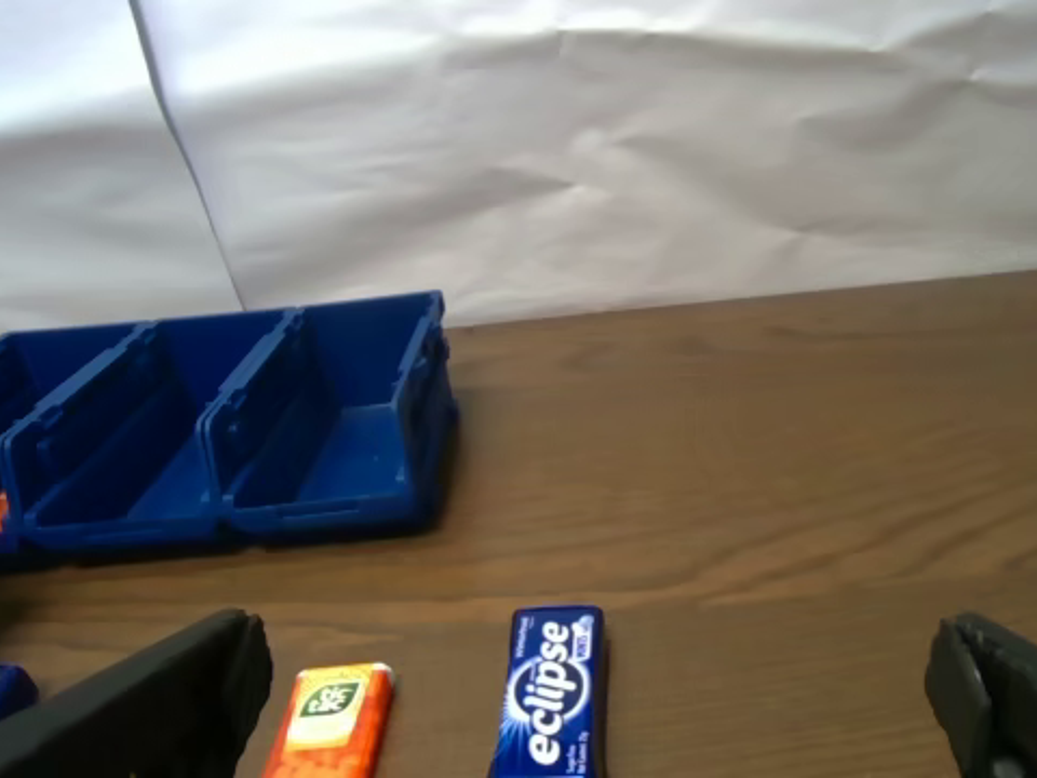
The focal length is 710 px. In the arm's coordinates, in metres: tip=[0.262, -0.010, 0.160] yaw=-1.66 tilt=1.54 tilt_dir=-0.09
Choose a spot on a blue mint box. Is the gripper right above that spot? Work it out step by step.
Blue mint box: at (556, 677)
Spot straight below the gripper: below the picture
Offset right in the picture ≈ -0.036 m
Offset up in the picture ≈ 0.105 m
Picture right, in the arm's axes = (cos(yaw), sin(yaw)) = (cos(-1.66), sin(-1.66)) = (-0.089, -0.996)
Picture up, in the arm's axes = (-sin(yaw), cos(yaw)) = (0.996, -0.089)
Move = offset right · picture right + offset up · picture up = -0.036 · (-0.089, -0.996) + 0.105 · (0.996, -0.089) = (0.108, 0.027) m
Goal = tip + move = (0.262, -0.010) + (0.108, 0.027) = (0.370, 0.017) m
Length of the move = √(0.108² + 0.027²) = 0.111 m
Lined up (within 0.02 m)? 0.111 ≥ 0.02, so no
